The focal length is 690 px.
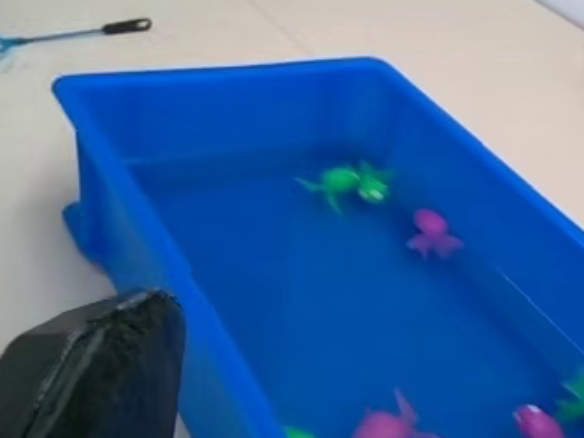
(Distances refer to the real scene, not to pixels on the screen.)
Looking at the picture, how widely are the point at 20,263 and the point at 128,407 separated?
0.278m

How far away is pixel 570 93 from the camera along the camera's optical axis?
61.7 cm

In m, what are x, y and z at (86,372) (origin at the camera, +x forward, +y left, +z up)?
(0.070, 0.020, -0.016)

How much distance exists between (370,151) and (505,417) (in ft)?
0.621

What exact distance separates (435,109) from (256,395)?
224mm

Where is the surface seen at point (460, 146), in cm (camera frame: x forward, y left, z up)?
(35.7, -8.9, 3.8)

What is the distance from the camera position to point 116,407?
73mm

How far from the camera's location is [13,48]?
49.8 centimetres

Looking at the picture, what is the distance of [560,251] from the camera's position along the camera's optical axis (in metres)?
0.305

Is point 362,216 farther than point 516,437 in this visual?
Yes

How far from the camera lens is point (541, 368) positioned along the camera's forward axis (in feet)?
1.019

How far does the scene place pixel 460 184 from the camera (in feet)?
1.178

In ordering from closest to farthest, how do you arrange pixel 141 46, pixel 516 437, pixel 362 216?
pixel 516 437 < pixel 362 216 < pixel 141 46

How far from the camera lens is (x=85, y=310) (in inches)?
3.24

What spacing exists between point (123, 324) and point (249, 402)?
0.131 metres

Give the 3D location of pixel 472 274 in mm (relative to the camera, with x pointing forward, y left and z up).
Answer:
(354, -95, -29)

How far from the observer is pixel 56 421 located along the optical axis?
0.210 feet

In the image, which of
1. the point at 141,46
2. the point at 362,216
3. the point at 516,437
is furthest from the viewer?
the point at 141,46

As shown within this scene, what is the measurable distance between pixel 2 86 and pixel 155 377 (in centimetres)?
41.9

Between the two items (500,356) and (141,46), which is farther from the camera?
(141,46)

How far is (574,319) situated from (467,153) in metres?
0.104

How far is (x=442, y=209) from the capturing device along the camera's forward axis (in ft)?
1.215
